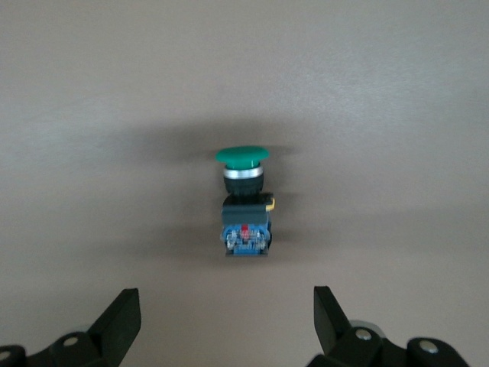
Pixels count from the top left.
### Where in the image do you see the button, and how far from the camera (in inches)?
(244, 202), 8.1 in

